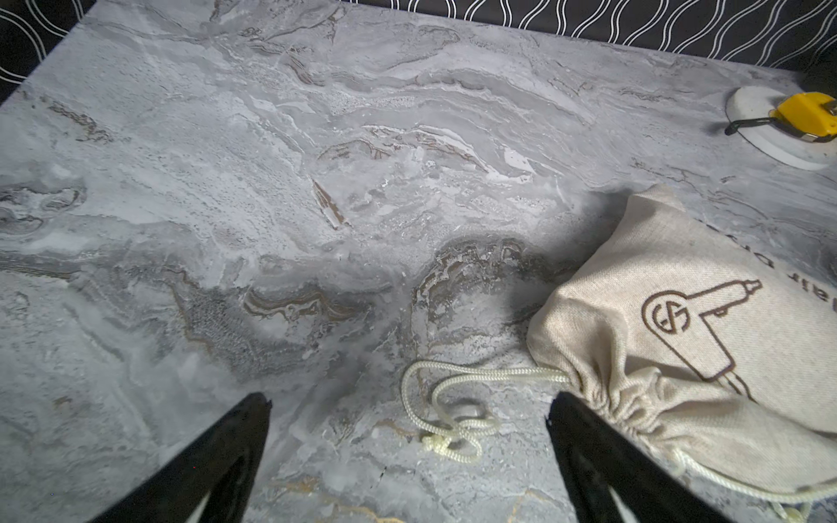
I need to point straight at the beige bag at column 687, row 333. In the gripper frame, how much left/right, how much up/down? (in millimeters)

Right: 171 mm and down: 39 mm.

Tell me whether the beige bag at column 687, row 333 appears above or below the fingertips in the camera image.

Above.

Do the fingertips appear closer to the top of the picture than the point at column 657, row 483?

Yes.

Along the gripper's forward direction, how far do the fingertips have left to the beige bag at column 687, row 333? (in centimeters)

7.7 cm.

